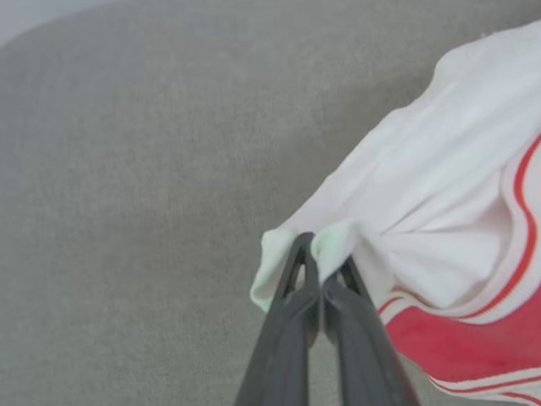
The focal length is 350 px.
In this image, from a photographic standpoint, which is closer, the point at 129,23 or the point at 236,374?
the point at 236,374

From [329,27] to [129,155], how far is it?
18.5cm

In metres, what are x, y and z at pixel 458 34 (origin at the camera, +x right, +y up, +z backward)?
(0.143, 0.129, -0.239)

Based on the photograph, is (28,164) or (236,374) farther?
(28,164)

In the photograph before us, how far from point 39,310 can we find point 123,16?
0.810 feet

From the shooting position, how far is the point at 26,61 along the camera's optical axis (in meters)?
0.329

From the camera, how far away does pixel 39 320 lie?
0.893ft

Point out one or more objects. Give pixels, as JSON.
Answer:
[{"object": "white sleeve", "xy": [436, 178]}]

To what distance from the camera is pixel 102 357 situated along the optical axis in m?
0.254

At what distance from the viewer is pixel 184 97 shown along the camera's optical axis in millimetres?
279

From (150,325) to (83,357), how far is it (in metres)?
0.053

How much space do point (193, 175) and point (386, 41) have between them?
0.179 metres

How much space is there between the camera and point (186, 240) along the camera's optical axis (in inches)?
10.03

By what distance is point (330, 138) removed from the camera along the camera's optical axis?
244mm

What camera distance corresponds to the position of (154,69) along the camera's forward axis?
29.2 centimetres

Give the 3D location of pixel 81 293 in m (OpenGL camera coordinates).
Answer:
(-0.132, -0.064, -0.267)

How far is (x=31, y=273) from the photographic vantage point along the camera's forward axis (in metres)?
0.281

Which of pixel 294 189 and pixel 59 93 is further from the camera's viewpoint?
pixel 59 93
